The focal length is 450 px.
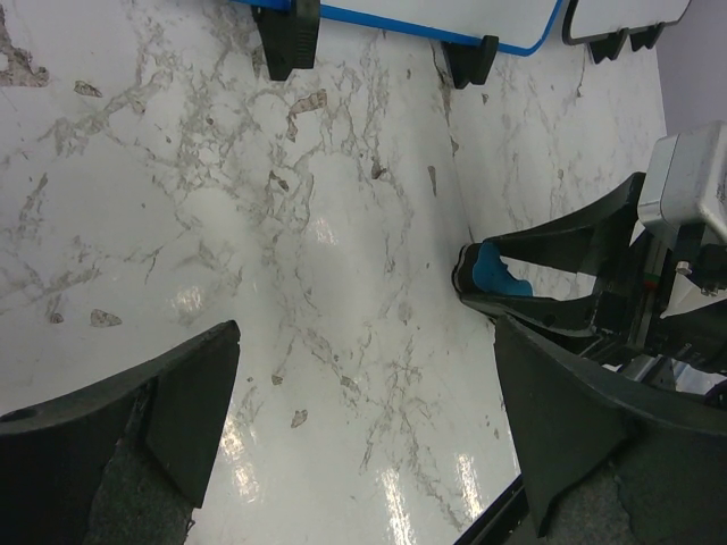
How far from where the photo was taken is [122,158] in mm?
180

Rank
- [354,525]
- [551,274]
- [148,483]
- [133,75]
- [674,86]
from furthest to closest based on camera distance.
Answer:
[674,86] > [551,274] > [354,525] > [133,75] > [148,483]

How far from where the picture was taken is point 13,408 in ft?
0.508

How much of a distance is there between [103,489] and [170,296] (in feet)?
0.413

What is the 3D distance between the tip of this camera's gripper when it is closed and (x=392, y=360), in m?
0.130

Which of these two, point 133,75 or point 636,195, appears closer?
point 133,75

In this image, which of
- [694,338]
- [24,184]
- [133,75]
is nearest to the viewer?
[24,184]

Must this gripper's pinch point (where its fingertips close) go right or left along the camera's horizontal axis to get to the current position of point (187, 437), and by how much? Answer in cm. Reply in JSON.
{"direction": "left", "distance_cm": 4.3}

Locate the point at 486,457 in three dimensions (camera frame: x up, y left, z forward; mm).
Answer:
(-138, -88, 334)

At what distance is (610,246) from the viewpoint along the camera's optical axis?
9.97 inches

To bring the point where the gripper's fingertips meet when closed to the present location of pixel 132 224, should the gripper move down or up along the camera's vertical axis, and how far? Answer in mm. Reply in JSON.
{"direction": "up", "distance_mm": 39}

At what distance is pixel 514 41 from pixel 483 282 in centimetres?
18.1

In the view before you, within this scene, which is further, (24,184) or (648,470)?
(24,184)

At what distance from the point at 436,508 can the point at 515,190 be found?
0.825 ft

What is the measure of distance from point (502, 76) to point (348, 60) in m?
0.168

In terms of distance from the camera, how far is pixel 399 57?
28.8 centimetres

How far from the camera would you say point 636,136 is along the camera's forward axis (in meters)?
0.569

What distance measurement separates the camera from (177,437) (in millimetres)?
102

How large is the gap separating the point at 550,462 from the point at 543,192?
34.2 centimetres

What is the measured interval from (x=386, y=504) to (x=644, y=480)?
22.8 cm

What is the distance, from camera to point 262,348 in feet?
0.714

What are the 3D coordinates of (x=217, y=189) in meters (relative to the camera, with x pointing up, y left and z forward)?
(0.039, 0.071, 0.206)

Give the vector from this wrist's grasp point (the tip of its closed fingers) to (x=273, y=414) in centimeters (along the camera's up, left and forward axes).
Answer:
(-5.1, 4.6, 7.1)

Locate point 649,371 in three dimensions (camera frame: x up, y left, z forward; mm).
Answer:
(-92, -263, 415)

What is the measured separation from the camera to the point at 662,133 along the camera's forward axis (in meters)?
0.640

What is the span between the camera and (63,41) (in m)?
0.168

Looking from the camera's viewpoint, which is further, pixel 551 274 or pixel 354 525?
pixel 551 274
